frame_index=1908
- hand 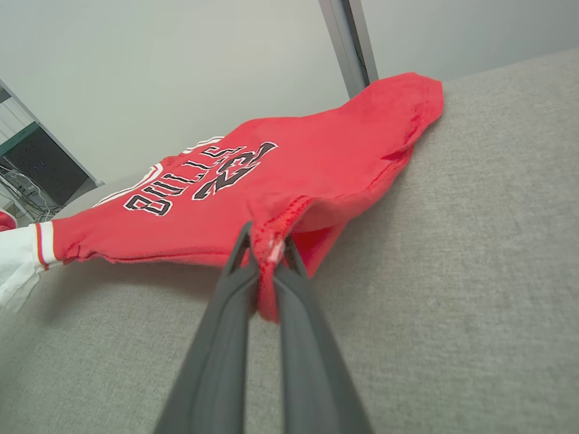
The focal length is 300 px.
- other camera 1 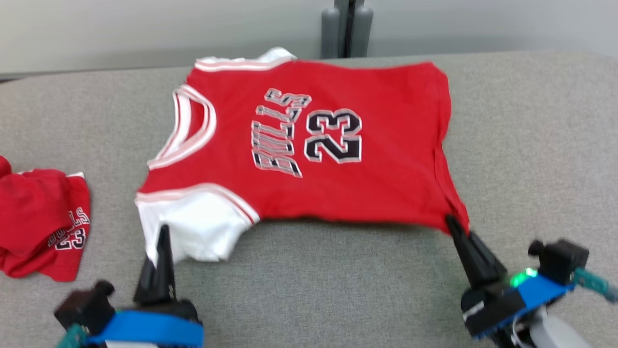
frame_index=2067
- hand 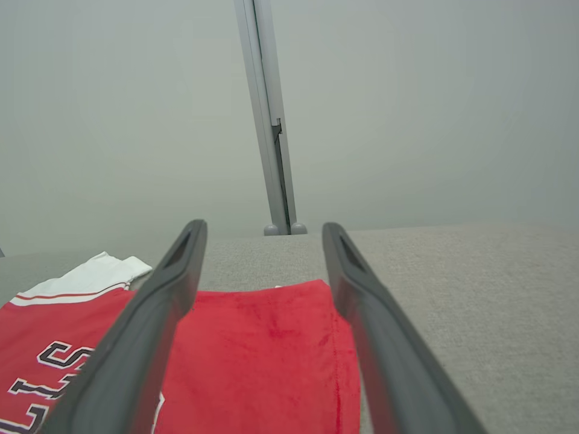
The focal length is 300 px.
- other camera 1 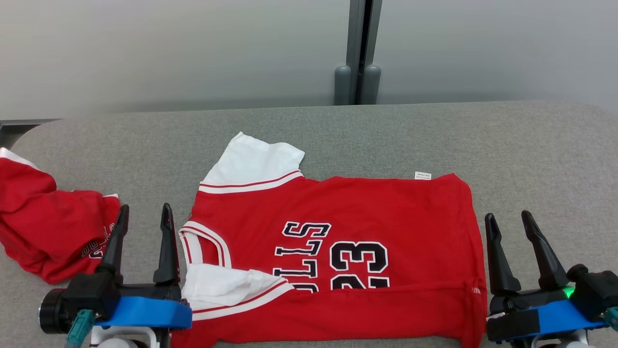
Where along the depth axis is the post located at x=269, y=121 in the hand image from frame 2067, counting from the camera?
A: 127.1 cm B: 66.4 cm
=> B
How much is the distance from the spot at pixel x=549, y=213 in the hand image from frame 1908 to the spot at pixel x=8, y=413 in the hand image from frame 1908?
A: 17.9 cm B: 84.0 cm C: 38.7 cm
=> C
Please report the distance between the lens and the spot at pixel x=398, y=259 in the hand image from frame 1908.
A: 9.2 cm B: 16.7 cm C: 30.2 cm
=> B
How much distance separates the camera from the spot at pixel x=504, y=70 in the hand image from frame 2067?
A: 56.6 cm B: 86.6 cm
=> A
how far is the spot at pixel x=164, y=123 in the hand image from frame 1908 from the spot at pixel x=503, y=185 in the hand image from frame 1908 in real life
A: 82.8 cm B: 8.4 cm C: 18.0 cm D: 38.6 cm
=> A
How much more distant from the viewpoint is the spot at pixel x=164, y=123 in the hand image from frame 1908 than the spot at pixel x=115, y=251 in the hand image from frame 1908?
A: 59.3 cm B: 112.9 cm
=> A
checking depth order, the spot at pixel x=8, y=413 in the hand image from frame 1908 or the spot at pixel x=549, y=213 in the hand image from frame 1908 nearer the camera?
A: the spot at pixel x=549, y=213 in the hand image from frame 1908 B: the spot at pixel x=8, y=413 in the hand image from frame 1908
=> A
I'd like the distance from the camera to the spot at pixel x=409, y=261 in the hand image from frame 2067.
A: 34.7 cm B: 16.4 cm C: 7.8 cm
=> A
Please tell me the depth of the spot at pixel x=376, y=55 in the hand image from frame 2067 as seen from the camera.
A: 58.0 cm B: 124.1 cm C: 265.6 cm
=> A
